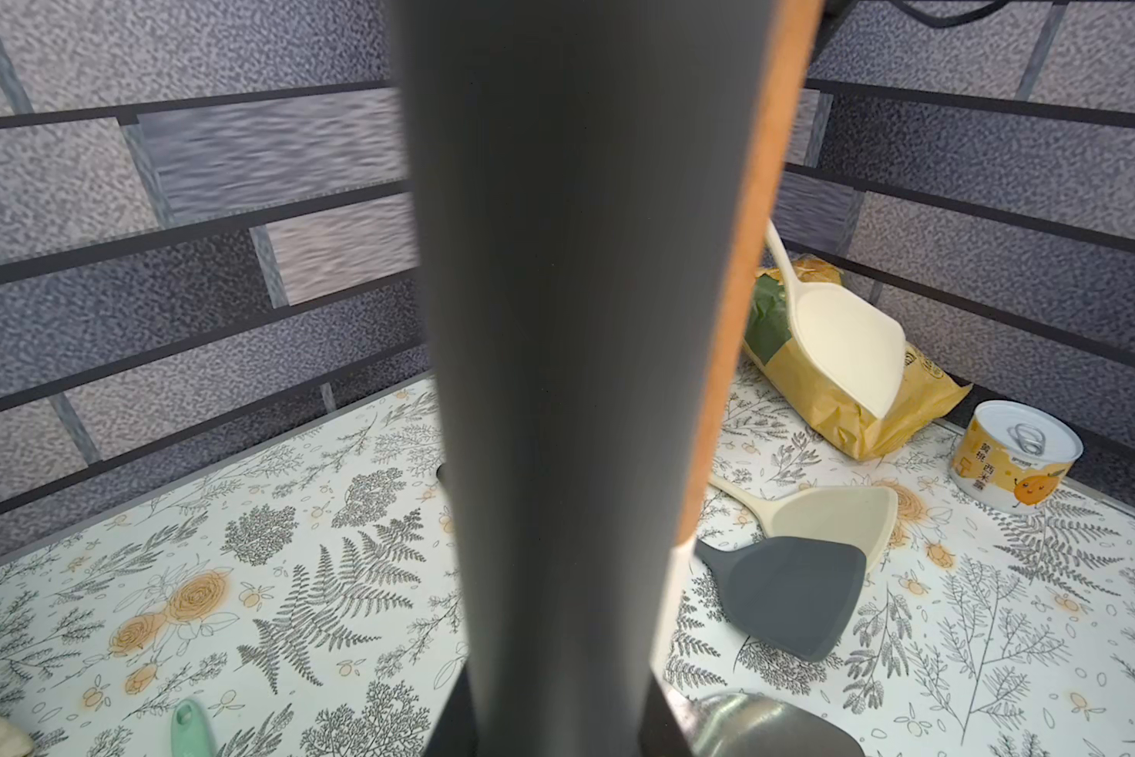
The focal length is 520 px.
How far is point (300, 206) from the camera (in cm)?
50.4
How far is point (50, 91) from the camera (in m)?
0.37
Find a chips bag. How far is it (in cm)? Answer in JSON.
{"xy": [854, 431], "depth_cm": 51.0}
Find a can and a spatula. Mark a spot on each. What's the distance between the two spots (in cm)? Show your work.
Can: at (1019, 450), depth ~ 43.9 cm
Spatula: at (787, 582), depth ~ 37.7 cm
Gap across the image ~ 23.9 cm
Depth gap = 43.9 - 37.7 = 6.2 cm
Distance = sqrt(gap across the image**2 + depth gap**2) = sqrt(23.9**2 + 6.2**2) = 24.7 cm
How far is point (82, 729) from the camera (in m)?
0.33
